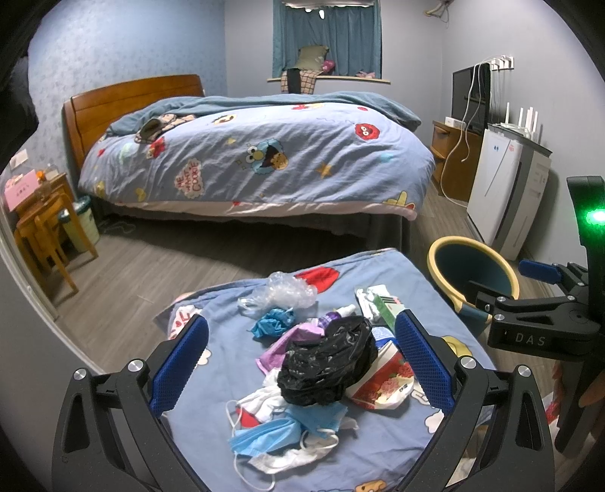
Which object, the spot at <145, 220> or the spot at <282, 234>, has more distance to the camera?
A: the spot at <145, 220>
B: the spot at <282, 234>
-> A
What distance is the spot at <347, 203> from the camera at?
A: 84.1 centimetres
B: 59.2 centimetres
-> B
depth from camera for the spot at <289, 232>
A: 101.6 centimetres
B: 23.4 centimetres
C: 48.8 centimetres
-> A
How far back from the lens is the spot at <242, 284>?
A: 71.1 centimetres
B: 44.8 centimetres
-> B
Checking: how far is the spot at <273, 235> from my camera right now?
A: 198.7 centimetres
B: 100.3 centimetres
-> B
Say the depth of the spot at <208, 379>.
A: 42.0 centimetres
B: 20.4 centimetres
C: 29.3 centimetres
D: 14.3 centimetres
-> C
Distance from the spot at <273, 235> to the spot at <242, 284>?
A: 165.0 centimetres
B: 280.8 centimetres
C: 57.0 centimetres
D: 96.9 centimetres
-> C
